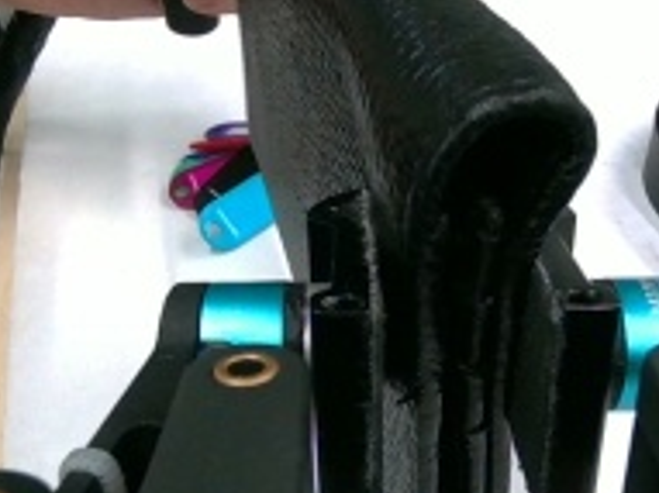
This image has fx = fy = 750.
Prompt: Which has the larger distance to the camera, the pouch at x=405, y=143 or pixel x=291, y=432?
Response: pouch at x=405, y=143

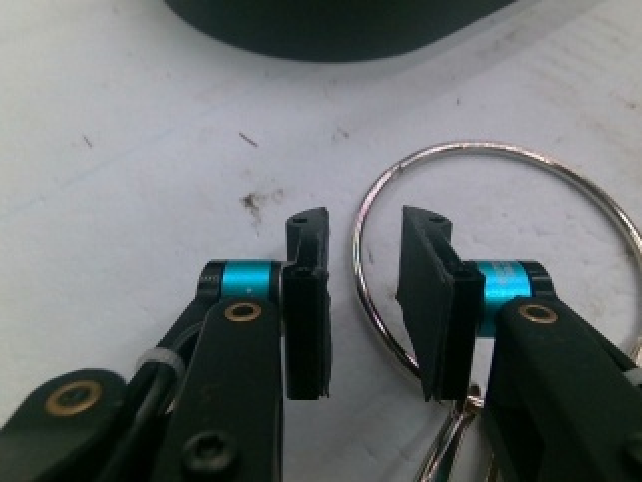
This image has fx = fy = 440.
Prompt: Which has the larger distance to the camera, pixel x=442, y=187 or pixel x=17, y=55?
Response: pixel x=17, y=55

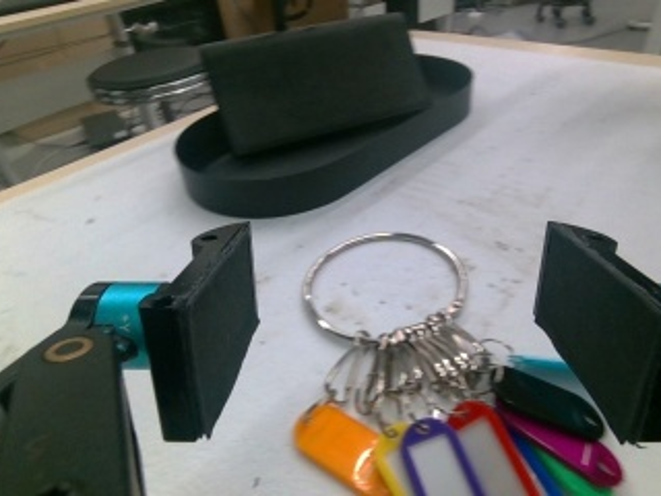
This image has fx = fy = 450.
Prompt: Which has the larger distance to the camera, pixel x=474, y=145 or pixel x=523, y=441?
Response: pixel x=474, y=145

